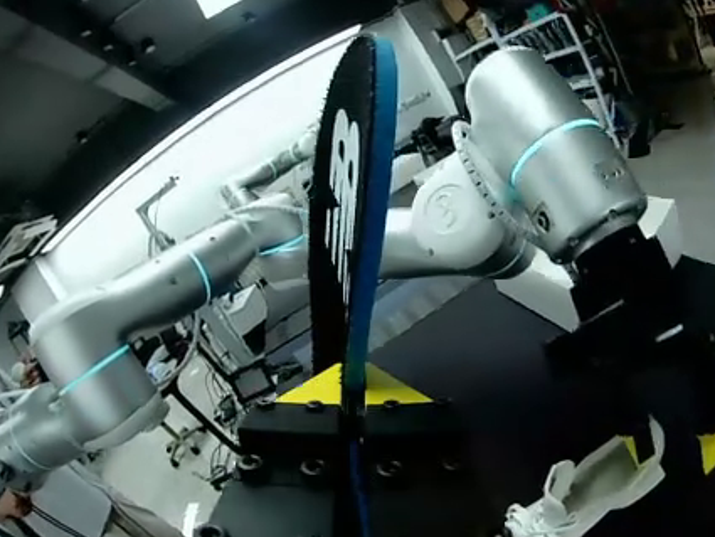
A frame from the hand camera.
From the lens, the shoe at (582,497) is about 0.31 meters away.
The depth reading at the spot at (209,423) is 1.66 meters.
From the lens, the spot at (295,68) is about 4.21 meters away.
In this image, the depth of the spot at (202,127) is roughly 4.18 meters.
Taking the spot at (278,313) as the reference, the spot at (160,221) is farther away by 2.75 meters.
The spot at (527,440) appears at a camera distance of 0.48 meters.
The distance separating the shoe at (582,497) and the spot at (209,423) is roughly 1.82 meters.
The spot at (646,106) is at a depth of 2.22 meters.
